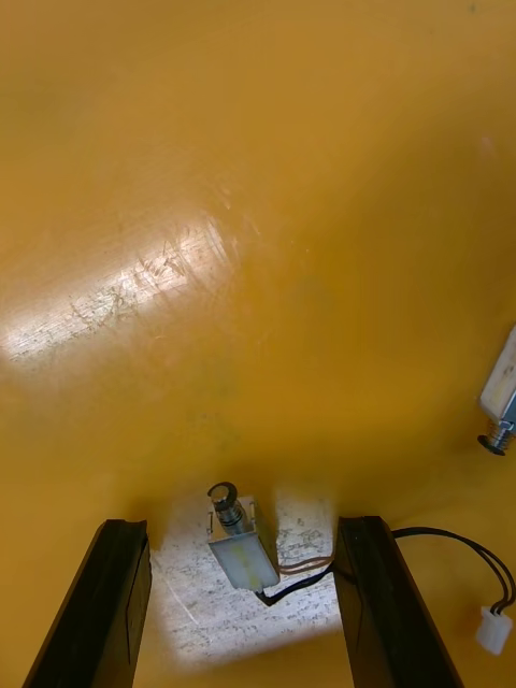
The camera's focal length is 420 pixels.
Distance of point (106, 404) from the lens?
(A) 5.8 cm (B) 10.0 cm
B
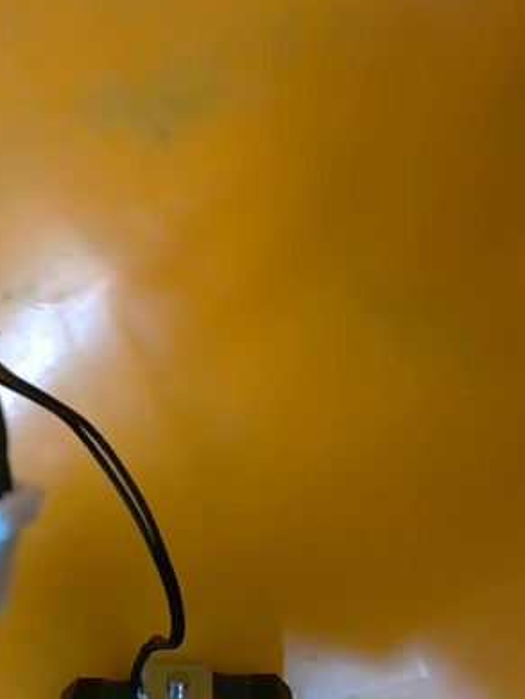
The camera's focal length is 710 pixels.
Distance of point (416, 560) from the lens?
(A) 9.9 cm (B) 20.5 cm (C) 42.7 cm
A
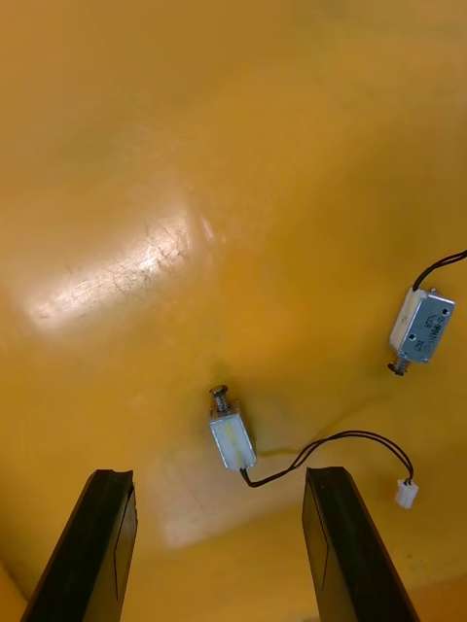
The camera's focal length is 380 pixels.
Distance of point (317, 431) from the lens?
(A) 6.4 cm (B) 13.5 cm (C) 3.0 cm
B
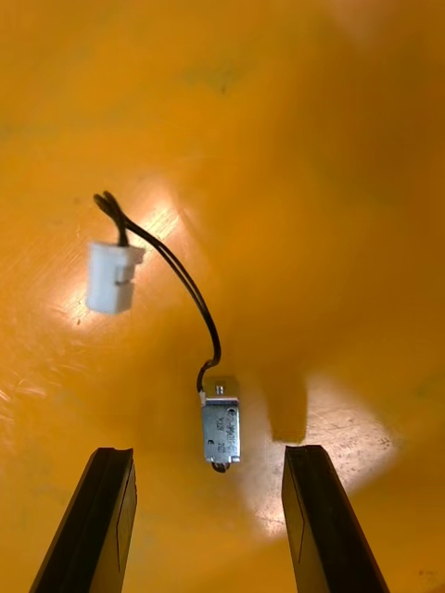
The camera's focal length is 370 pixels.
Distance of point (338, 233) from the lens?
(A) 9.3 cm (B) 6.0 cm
A
